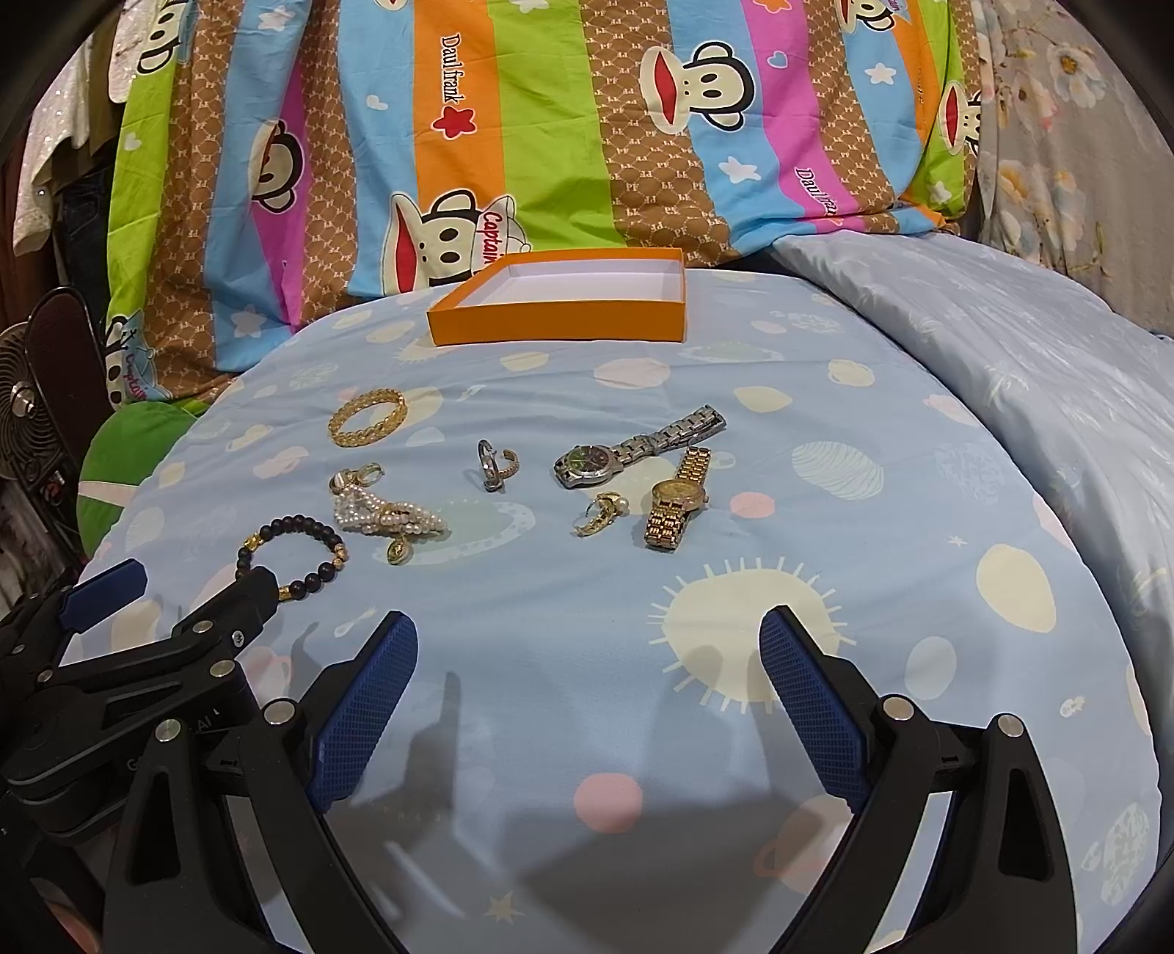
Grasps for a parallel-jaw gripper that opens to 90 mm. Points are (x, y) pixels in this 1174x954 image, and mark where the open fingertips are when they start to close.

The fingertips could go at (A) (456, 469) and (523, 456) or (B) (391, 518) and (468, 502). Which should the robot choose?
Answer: A

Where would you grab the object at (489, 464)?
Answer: [[465, 466], [514, 459]]

